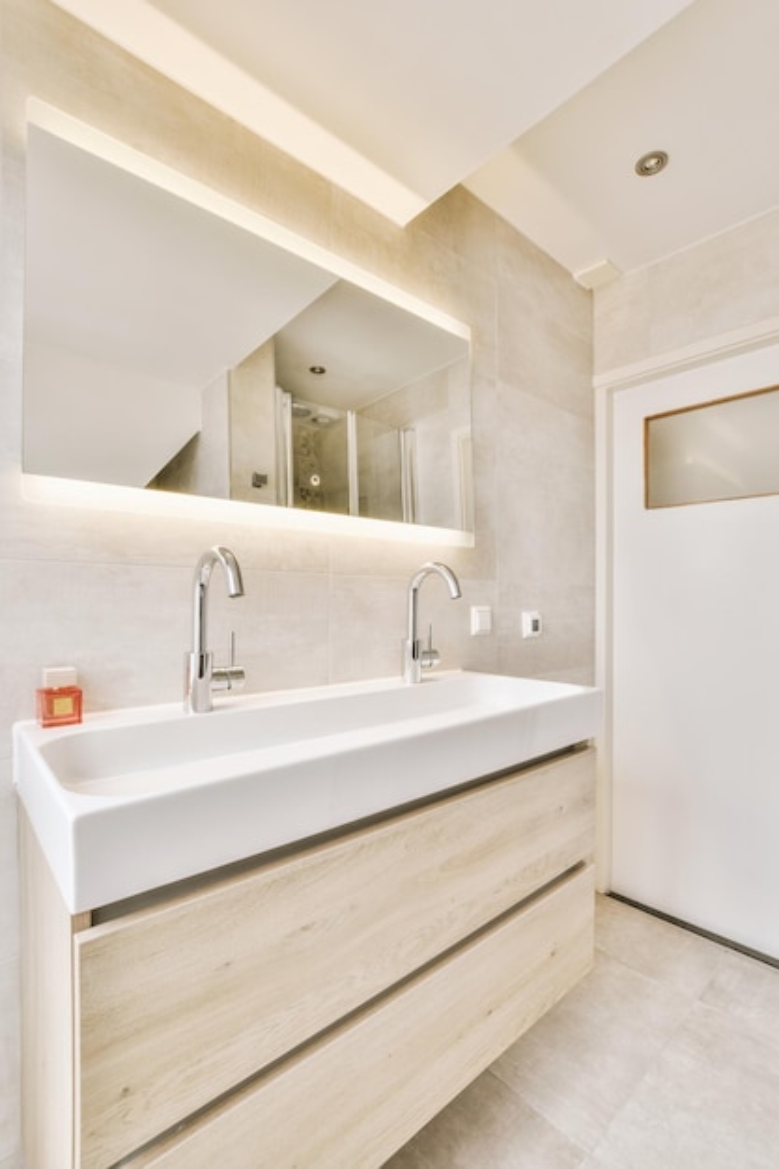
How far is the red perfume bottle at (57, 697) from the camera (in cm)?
86.0
